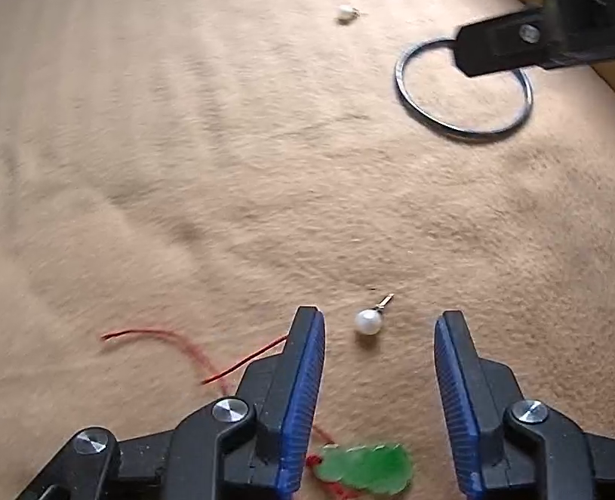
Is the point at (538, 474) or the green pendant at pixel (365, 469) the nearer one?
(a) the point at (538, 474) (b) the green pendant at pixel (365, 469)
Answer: a
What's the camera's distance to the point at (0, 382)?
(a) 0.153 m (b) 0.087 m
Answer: a
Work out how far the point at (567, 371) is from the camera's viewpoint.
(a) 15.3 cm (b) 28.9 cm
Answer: a
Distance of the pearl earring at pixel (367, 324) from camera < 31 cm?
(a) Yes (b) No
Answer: a
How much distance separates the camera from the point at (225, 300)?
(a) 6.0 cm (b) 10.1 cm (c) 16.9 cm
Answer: c
